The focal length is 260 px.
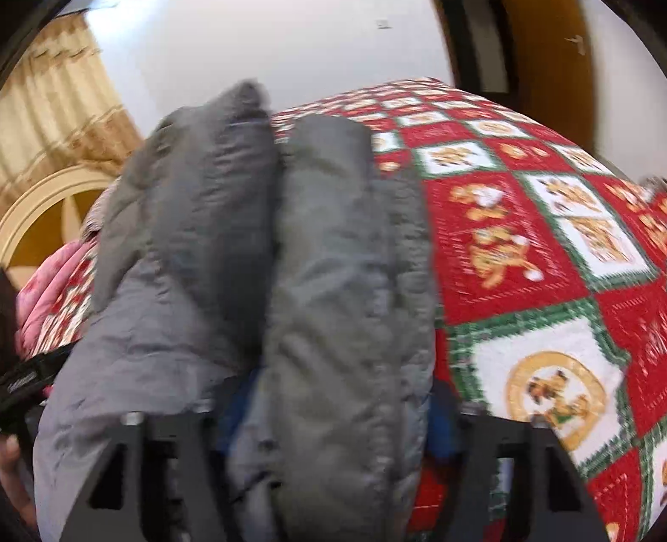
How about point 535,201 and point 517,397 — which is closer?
point 517,397

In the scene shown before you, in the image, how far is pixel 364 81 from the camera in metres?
1.592

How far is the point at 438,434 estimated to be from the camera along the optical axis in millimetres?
64

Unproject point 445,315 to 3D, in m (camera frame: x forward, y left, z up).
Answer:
(0.111, -0.052, -0.020)

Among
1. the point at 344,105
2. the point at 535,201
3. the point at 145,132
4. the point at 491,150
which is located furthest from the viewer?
the point at 145,132

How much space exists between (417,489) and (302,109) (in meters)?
1.081

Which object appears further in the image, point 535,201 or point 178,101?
point 178,101

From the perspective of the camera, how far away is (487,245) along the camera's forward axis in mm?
132

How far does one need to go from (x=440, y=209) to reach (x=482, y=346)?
10.5 cm

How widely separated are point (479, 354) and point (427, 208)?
0.362ft

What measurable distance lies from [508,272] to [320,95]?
6.851 ft

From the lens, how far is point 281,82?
1.617 meters

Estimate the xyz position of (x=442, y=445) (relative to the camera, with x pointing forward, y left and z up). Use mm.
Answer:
(59, -32, -50)

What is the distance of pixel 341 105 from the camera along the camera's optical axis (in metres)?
0.639

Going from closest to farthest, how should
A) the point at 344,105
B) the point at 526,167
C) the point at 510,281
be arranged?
the point at 510,281
the point at 526,167
the point at 344,105

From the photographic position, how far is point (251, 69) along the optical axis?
1523mm

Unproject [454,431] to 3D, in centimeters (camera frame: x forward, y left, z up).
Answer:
(6.2, -3.7, -4.8)

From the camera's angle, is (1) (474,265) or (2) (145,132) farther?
(2) (145,132)

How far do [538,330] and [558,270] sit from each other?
1.71 inches

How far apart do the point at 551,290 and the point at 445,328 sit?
63 mm

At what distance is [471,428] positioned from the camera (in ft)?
0.194

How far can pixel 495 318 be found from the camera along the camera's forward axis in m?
0.101

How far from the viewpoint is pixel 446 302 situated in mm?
116
